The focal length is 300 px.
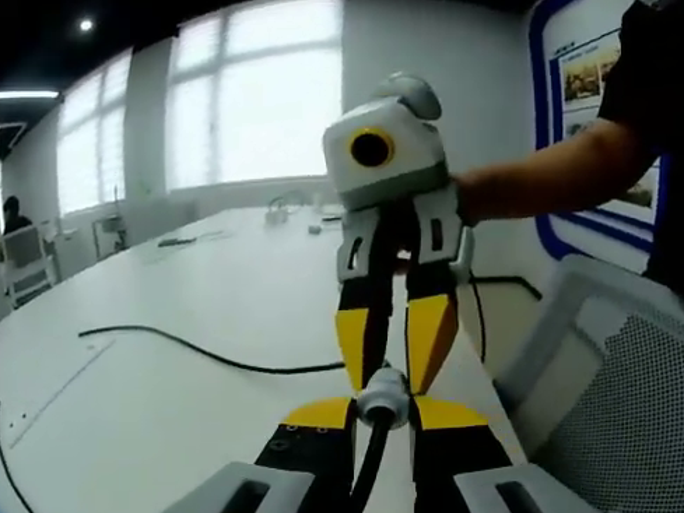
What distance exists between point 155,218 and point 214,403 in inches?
121.98

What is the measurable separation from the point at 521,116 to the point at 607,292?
7.911ft

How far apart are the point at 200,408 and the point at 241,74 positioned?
273.4 cm

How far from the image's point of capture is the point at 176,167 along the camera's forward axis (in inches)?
99.46

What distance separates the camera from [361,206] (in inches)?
8.26

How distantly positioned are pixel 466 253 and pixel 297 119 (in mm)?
2439

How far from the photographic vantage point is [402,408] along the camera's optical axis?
110 mm

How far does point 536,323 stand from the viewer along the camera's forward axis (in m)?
0.245

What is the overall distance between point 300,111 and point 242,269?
1967 millimetres

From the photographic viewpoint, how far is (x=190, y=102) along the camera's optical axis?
2.313 meters

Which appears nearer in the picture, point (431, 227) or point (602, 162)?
point (431, 227)

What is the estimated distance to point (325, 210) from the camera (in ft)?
5.198

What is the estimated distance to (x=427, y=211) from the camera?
0.598ft

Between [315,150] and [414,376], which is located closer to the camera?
[414,376]

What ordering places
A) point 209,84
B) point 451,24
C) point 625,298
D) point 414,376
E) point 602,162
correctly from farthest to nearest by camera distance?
1. point 209,84
2. point 451,24
3. point 602,162
4. point 625,298
5. point 414,376

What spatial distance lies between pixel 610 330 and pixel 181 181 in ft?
10.246

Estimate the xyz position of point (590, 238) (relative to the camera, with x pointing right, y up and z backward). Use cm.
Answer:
(147.3, 12.4, -130.7)

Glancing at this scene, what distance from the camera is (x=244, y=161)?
2438 millimetres

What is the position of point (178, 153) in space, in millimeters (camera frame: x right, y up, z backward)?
(-1644, 1013, -2484)

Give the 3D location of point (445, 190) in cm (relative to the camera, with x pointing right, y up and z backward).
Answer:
(6.8, 4.4, -18.5)

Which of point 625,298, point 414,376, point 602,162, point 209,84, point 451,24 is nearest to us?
point 414,376

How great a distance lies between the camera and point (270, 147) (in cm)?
237.1

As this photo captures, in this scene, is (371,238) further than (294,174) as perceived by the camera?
No
